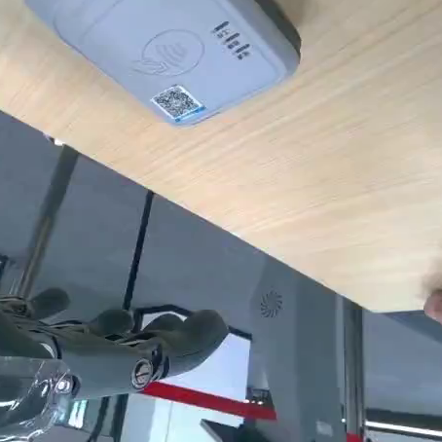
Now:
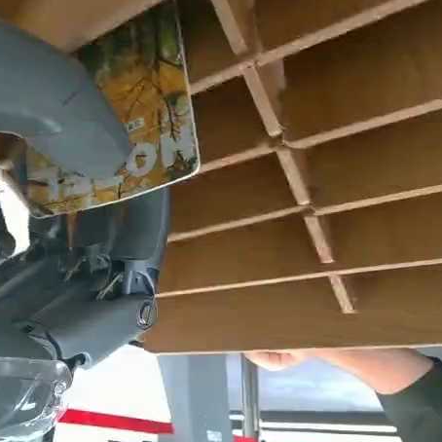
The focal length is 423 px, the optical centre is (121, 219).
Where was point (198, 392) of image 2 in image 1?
[307, 379]
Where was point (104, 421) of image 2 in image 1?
[198, 399]
